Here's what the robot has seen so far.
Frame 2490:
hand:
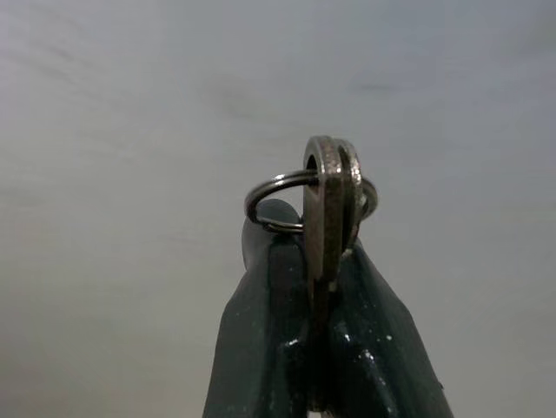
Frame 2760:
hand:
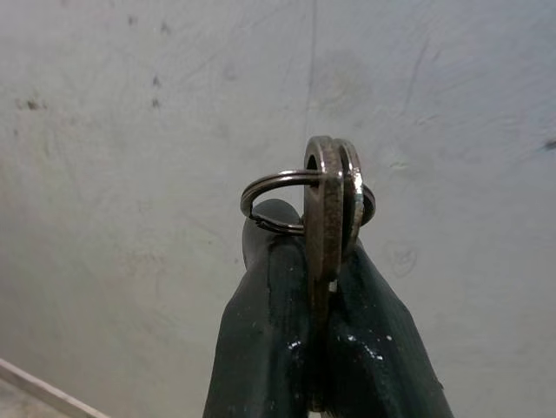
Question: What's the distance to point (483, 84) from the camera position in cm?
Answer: 24.4

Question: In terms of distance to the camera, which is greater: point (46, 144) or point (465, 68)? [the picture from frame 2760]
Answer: point (46, 144)

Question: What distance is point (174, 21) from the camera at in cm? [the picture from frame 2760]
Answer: 31.4

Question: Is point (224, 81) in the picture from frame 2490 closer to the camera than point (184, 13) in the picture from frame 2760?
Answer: No

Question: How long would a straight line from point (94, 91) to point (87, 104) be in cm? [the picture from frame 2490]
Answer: 2.2

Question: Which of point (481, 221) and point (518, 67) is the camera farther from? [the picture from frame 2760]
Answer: point (481, 221)

